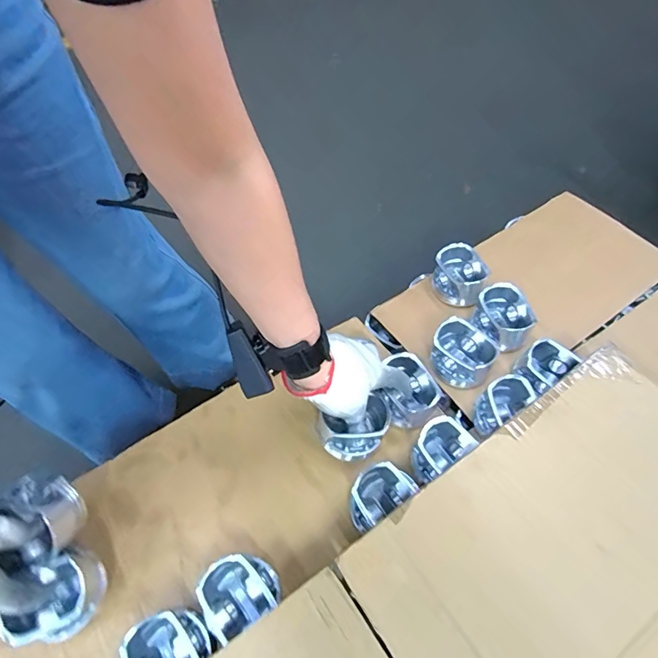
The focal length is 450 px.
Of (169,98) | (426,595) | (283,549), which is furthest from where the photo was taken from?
(283,549)

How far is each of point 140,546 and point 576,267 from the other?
65.7cm

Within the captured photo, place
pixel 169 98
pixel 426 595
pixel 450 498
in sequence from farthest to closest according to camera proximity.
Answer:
pixel 450 498
pixel 426 595
pixel 169 98

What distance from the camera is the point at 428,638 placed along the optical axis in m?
0.372

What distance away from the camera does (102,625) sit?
442 mm

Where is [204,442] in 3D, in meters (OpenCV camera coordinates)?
(-0.147, 0.133, 0.530)

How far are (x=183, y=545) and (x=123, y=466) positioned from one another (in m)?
0.119

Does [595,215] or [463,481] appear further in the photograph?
[595,215]

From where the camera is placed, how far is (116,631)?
0.440m

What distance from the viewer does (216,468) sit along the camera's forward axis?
1.674 feet

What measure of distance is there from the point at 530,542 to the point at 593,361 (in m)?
0.210

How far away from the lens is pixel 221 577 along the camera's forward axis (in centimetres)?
44.6

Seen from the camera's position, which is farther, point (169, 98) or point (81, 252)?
point (81, 252)

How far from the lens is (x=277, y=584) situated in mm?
439

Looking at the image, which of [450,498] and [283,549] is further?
[283,549]

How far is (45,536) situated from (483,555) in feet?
1.312

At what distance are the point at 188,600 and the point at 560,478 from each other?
1.259ft

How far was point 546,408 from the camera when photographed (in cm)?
47.4

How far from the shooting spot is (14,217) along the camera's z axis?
46.3 cm

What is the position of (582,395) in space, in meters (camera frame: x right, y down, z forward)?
(0.269, 0.071, 0.479)

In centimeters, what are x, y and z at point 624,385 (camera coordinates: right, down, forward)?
(31.5, 6.0, 48.1)

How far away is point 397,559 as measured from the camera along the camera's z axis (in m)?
0.400

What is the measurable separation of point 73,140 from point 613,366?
600 mm
